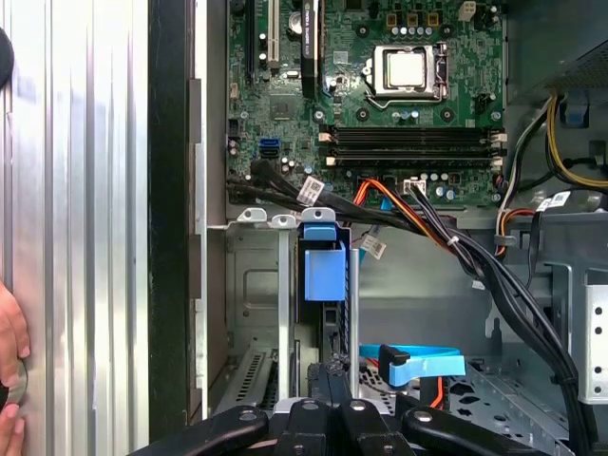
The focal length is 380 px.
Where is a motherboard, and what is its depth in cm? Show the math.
Location: (351, 90)
Edges: (229, 104), (502, 104)
Apparent size = 502 - 229 = 273 px
Real size ≈ 24.2 cm
Depth = focal length * real size / apparent size = 380 * 24.2 / 273 = 33.7 cm
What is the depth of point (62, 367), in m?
0.356
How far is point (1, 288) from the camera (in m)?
0.341
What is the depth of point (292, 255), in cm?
20.1
